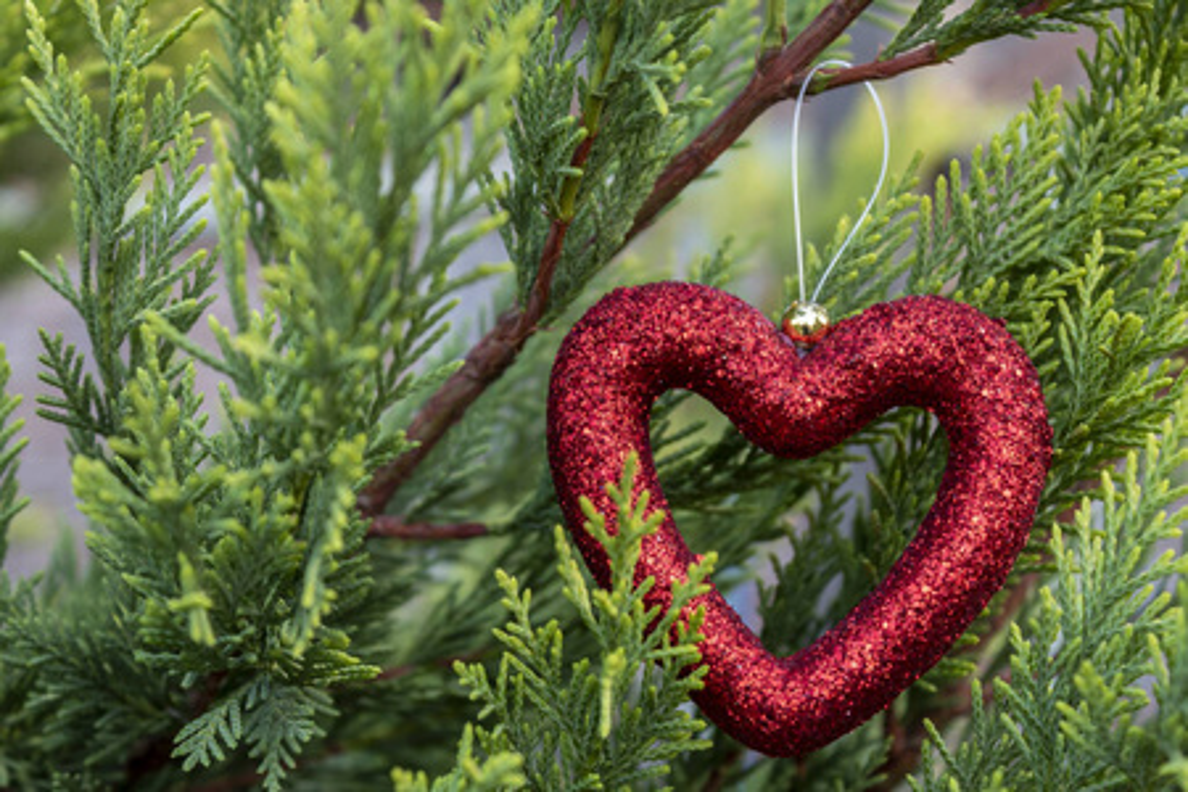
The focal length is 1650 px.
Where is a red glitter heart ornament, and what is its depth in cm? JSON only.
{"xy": [809, 426], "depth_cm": 32.0}
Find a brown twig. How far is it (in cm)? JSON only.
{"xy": [421, 529], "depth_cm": 36.2}
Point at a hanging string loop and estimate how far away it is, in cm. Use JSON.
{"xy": [806, 307], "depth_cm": 32.7}
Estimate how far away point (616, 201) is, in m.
0.322
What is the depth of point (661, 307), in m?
0.316
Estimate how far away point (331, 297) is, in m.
0.260
